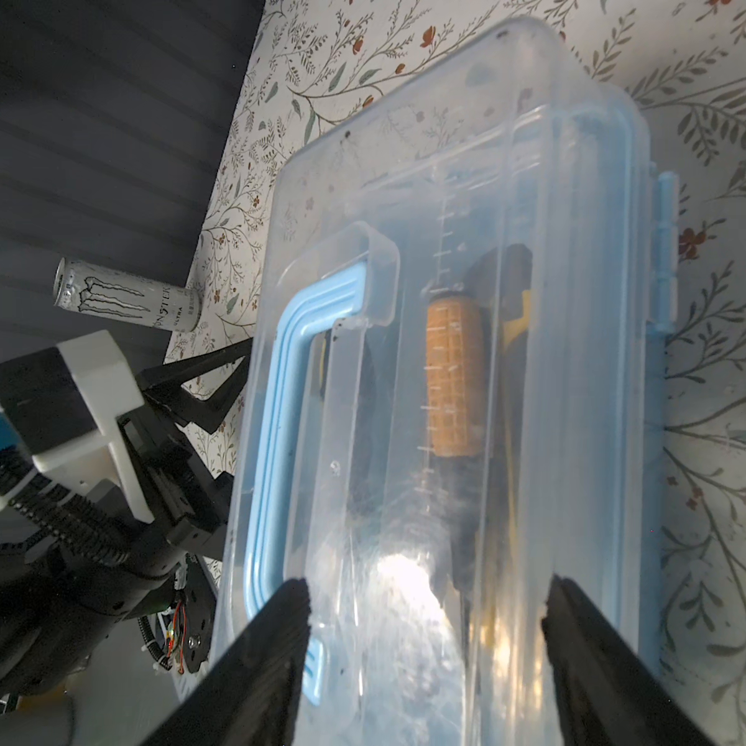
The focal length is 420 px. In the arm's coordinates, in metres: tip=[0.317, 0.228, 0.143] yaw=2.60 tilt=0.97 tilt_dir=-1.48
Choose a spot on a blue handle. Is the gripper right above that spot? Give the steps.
Blue handle: pixel (327, 301)
Where the gripper would land: (611, 540)
Error right in the image ≈ -0.045 m
Error up in the image ≈ 0.081 m
Image right, in the arm's axes = (cos(yaw), sin(yaw)) = (cos(2.60), sin(2.60)) = (-0.857, 0.516)
Image up, in the arm's axes = (-sin(yaw), cos(yaw)) = (-0.516, -0.857)
Move = error right × image right + error up × image up = -0.045 × (-0.857, 0.516) + 0.081 × (-0.516, -0.857) = (-0.003, -0.093) m
New position = tip + move = (0.317, 0.228) + (-0.003, -0.093) = (0.314, 0.135) m
Length of the move = √((-0.003)² + (-0.093)²) = 0.093 m
Lined up (within 0.02 m)? 0.093 ≥ 0.02, so no
